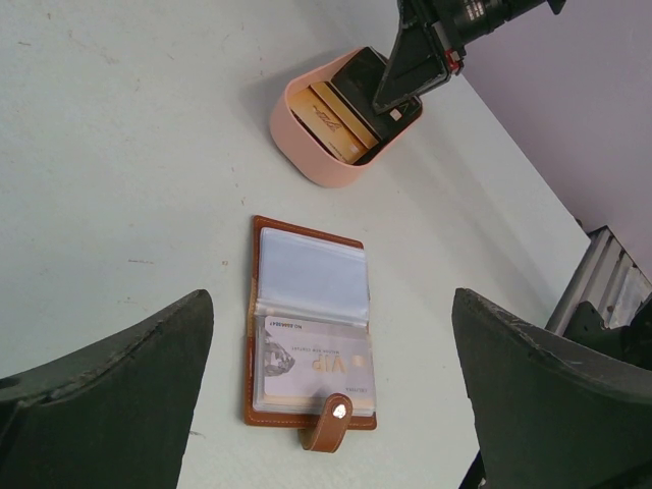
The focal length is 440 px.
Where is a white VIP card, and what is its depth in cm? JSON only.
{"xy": [317, 361], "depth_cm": 31.2}
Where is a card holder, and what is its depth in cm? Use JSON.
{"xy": [326, 422], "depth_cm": 28.4}
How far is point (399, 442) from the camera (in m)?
0.332
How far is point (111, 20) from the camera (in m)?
0.361
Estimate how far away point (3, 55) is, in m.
0.299
